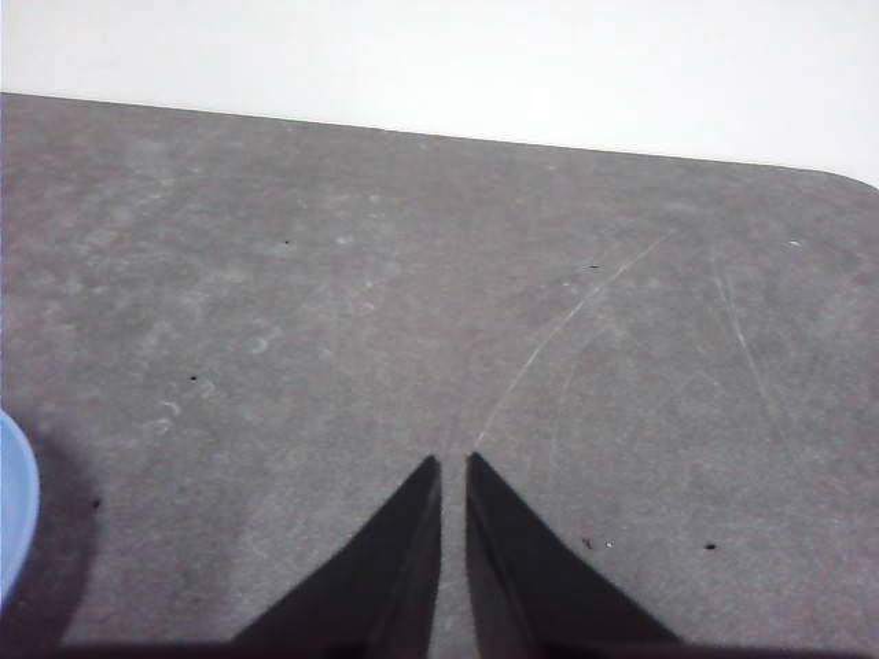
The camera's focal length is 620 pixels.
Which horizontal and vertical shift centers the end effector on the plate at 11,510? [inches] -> Left: 6.3 in, down: 2.8 in.
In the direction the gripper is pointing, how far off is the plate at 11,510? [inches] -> 3.2 in.
